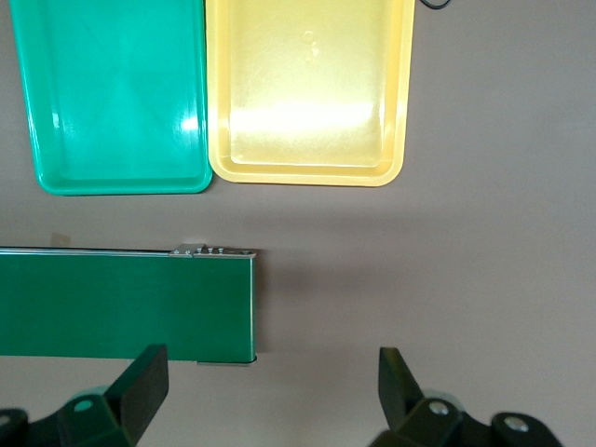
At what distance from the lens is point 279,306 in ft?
1.829

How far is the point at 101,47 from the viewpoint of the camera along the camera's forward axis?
0.496 meters

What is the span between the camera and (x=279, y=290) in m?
0.553

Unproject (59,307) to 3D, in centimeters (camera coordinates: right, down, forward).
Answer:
(-33.1, 11.3, 48.9)

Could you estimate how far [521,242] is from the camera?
0.531 meters

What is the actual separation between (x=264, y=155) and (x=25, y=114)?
0.351 metres

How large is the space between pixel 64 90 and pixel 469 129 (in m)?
0.577

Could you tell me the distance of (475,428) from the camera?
102 millimetres

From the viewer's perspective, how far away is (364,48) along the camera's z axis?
0.487m

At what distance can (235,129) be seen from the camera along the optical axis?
0.512 m

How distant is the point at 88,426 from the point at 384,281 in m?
0.487

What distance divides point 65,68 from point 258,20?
28.0cm

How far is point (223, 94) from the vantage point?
0.493 meters

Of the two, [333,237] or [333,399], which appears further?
[333,399]

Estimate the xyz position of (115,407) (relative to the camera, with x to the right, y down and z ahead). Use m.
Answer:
(-0.058, 0.057, 0.112)

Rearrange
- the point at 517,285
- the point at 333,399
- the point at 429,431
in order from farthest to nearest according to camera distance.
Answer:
the point at 333,399
the point at 517,285
the point at 429,431

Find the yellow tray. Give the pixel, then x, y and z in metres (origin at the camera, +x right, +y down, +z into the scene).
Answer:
(307,85), at (0.010, -0.194, 0.498)

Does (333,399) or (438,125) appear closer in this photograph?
(438,125)

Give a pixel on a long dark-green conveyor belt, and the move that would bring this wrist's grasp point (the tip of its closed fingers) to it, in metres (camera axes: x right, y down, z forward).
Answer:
(122, 304), offset (-0.231, 0.048, 0.323)
